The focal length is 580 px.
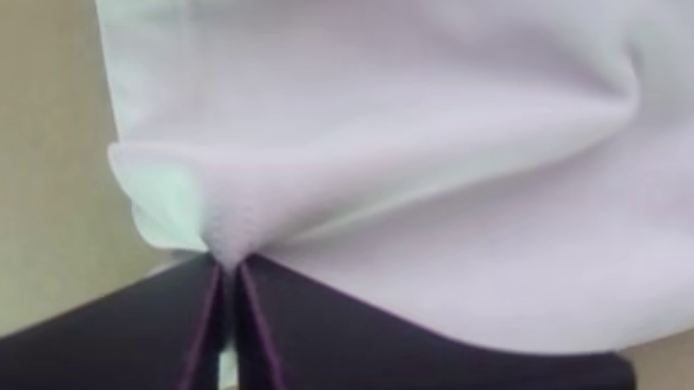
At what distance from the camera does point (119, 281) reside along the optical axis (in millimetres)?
166

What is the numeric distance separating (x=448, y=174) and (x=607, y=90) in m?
0.064

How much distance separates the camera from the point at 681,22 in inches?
7.15

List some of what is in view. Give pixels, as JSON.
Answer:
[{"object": "hem", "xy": [174, 196]}]

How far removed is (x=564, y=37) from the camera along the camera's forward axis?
0.170m

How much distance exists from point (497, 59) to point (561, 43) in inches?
0.93

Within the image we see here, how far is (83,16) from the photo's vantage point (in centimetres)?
14.0

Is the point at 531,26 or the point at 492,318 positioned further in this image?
the point at 492,318

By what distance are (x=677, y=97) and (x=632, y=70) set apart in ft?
0.097

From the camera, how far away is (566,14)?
0.168m

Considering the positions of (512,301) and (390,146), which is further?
(512,301)

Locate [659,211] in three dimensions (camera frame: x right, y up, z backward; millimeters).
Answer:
(125, -10, -208)

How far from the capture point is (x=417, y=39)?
0.162m

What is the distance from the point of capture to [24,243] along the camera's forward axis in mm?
155

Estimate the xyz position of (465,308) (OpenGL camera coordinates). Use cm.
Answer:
(4.3, -4.1, -20.3)

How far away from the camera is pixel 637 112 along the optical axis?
0.189 m

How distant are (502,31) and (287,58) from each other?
65 mm
